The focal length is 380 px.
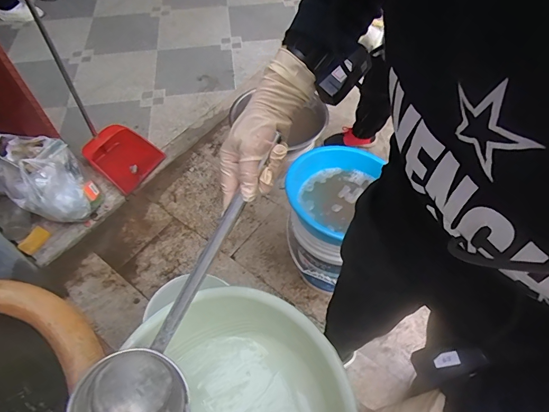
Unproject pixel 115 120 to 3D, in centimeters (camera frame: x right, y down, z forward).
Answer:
(-73.2, -39.2, 171.3)

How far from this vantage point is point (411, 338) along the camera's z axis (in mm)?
1182

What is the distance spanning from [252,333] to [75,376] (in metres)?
0.265

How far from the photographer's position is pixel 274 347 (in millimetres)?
616

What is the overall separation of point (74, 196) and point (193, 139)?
542 mm

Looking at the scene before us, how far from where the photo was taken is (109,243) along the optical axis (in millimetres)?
1407

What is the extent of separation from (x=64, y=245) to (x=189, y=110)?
0.786m

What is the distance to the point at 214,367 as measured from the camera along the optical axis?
0.613 meters

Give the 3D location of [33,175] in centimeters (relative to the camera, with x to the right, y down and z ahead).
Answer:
(-82.2, -10.6, 127.7)

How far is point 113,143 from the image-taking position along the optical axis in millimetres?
1572

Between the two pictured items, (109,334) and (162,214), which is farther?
(162,214)

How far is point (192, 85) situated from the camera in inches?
72.58

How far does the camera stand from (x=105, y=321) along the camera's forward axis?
3.967 ft

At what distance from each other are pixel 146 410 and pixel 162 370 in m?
0.050

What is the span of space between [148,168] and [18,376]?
974mm

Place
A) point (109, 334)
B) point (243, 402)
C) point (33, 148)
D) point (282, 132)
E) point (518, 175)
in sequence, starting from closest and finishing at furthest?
point (518, 175)
point (282, 132)
point (243, 402)
point (109, 334)
point (33, 148)

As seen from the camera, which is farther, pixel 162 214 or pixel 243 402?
pixel 162 214

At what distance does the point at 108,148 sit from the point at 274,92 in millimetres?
1343

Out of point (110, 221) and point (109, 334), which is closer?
point (109, 334)

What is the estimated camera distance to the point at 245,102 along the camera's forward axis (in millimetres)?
1322

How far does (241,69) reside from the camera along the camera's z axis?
1.926 metres

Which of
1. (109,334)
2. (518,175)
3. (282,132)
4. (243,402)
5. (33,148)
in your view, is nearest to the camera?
(518,175)

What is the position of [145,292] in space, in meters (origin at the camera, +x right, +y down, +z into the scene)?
(-0.437, 0.295, 1.278)
